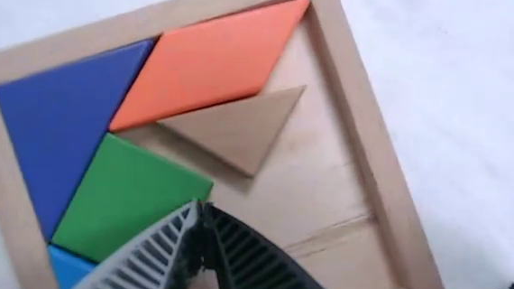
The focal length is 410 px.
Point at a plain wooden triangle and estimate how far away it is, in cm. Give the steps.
Pixel: (239, 129)
Edge pixels: (230, 102), (249, 177)
Size in the image = √((249 - 230)² + (177 - 102)²) = 77 px
Real size ≈ 2.6 cm
Depth = focal length · real size / size in the image = 410 · 2.6 / 77 = 13.8 cm
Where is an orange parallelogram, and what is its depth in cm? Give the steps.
Pixel: (212, 61)
Edge pixels: (198, 23), (219, 104)
Size in the image = √((219 - 198)² + (104 - 23)²) = 84 px
Real size ≈ 2.8 cm
Depth = focal length · real size / size in the image = 410 · 2.8 / 84 = 13.7 cm
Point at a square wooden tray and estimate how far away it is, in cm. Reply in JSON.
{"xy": [347, 88], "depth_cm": 14.3}
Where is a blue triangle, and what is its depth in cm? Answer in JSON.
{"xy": [59, 116], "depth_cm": 12.9}
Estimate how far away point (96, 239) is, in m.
0.127
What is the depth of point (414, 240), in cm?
14.1
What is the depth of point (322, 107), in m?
0.143
